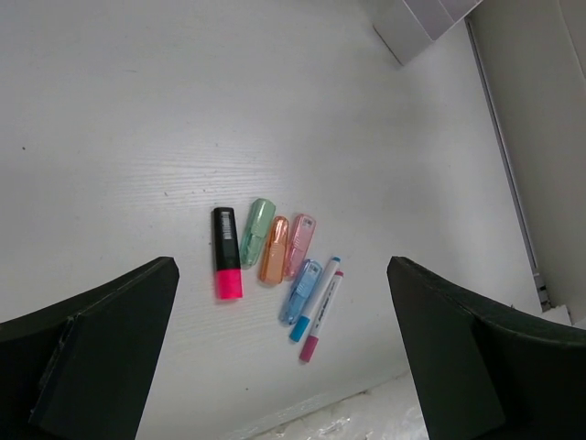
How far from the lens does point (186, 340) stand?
37.3cm

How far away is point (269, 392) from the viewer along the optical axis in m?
0.404

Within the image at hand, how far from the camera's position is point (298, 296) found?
17.14 inches

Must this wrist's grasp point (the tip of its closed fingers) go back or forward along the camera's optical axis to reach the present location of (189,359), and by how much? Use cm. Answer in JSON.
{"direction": "forward", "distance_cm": 22.1}

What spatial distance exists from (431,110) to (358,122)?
7.43 inches

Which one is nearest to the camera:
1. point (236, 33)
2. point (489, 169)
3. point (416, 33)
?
point (236, 33)

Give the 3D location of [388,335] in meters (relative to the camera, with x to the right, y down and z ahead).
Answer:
(0.131, 0.155, 0.502)

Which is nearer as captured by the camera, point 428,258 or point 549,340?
point 549,340

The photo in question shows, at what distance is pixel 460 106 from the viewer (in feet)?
2.310

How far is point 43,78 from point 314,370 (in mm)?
434

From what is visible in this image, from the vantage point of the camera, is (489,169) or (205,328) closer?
(205,328)

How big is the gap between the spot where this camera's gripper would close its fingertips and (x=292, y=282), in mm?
302

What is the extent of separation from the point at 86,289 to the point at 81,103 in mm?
192

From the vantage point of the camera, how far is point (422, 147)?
2.041 ft

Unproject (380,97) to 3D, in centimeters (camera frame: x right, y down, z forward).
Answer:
(14.1, -21.2, 59.4)

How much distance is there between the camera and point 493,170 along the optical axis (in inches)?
28.20

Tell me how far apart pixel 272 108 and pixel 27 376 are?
456 millimetres

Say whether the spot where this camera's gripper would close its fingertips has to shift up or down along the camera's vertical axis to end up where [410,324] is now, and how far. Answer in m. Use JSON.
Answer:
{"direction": "down", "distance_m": 0.018}

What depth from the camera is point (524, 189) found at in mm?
771

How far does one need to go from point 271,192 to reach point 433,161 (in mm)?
330

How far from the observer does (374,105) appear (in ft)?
1.912

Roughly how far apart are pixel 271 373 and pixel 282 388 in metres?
0.022

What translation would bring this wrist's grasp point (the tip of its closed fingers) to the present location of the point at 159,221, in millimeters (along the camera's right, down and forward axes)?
(-140, -20, 234)

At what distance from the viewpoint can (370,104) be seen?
0.580 m

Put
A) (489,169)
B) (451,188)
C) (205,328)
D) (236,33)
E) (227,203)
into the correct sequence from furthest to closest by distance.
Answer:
(489,169), (451,188), (236,33), (227,203), (205,328)

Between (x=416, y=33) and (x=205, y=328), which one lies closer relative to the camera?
(x=205, y=328)

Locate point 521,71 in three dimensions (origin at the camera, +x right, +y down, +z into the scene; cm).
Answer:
(48.4, -33.0, 75.8)
